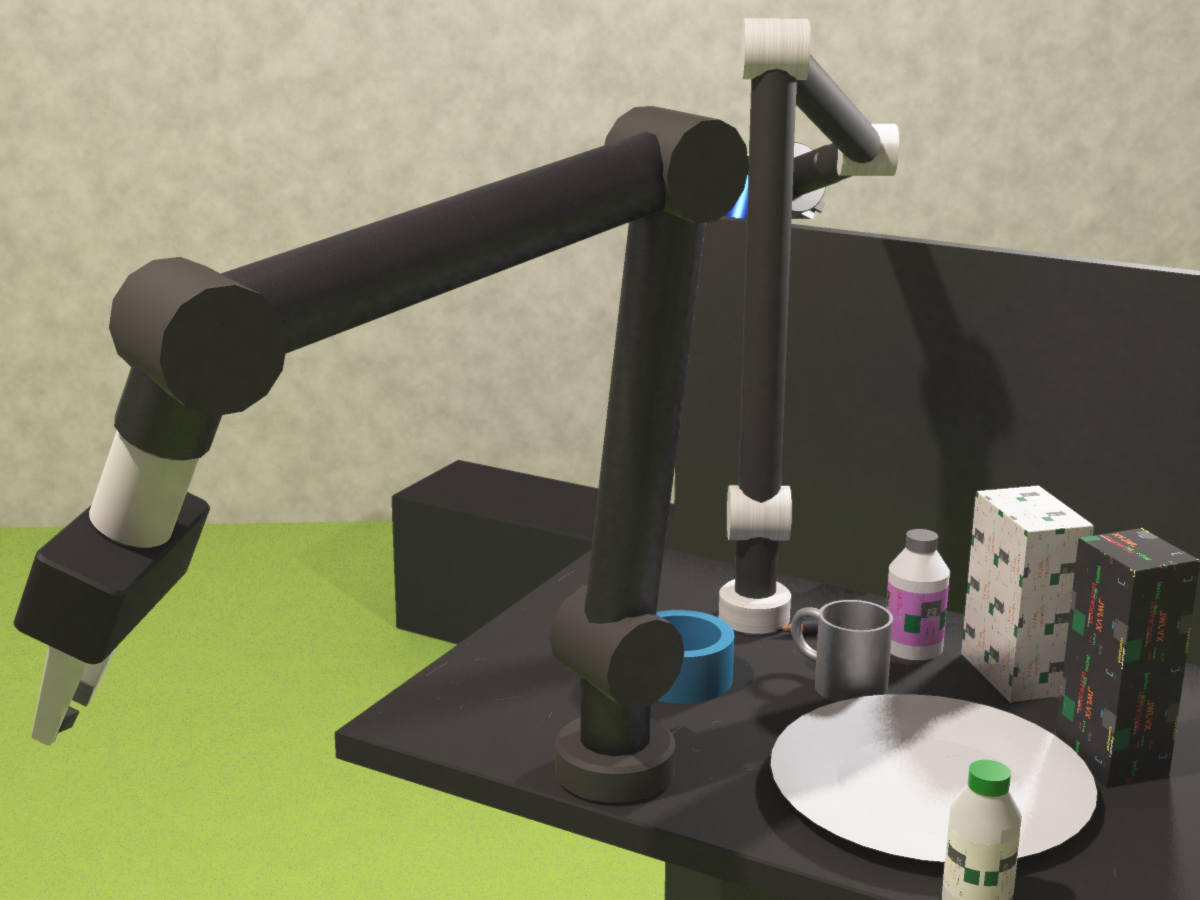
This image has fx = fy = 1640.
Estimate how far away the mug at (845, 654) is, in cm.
158.9
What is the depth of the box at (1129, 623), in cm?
138.1
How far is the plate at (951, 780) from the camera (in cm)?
133.4
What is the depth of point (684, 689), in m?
1.51
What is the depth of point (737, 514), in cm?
161.5
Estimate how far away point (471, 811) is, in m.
2.93
